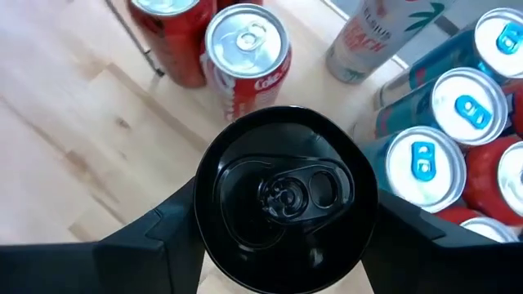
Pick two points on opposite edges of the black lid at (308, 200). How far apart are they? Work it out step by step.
Actual size ≈ 5.6 cm
Edge pixels: (194, 200), (377, 200)
Size in pixels = 377 - 194 = 183 px
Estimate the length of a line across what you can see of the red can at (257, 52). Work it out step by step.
Actual size ≈ 6.2 cm
Edge pixels: (205, 74), (289, 40)
Size in pixels = sqrt((289 - 205)^2 + (74 - 40)^2) = 91 px
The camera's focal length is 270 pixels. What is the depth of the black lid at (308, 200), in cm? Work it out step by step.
Depth = focal length * actual size / size in pixels = 270 * 5.6 / 183 = 8.3 cm
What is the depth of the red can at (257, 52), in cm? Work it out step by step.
Depth = focal length * actual size / size in pixels = 270 * 6.2 / 91 = 18.4 cm
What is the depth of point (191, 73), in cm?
24.6
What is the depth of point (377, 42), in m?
0.226
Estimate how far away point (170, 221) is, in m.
0.069
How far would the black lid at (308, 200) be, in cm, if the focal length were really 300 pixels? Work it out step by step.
Depth = focal length * actual size / size in pixels = 300 * 5.6 / 183 = 9.2 cm
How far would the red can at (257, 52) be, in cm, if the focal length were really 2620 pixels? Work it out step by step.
Depth = focal length * actual size / size in pixels = 2620 * 6.2 / 91 = 178.5 cm
